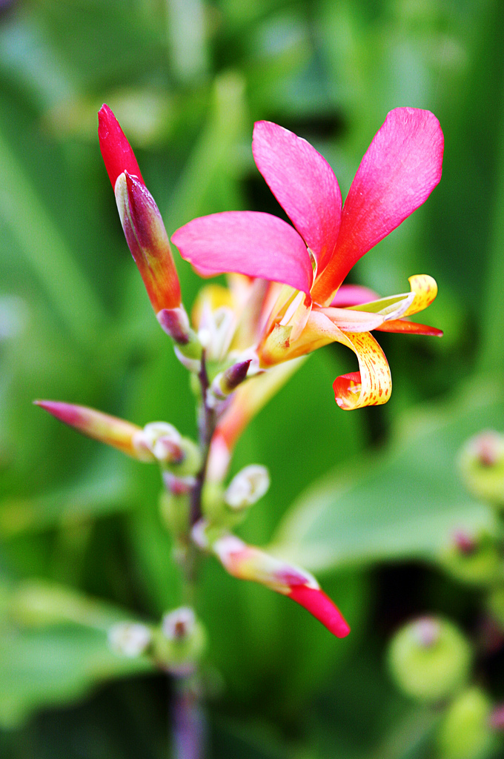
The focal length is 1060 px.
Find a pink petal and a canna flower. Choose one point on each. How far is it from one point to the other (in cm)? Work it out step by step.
Pink petal: at (385, 190), depth: about 21.0 cm
Canna flower: at (326, 247), depth: about 21.2 cm
Gap in the image plane: about 1.6 cm
Depth gap = 21.2 - 21.0 = 0.2 cm
Total distance = sqrt(gap in the image plane^2 + depth gap^2) = sqrt(1.6^2 + 0.2^2) = 1.6 cm
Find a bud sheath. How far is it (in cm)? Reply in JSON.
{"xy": [148, 242], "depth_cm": 21.8}
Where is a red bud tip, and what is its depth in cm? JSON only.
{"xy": [100, 427], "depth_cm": 24.2}
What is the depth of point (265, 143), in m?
0.199
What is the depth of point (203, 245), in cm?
18.6
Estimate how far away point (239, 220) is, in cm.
19.0
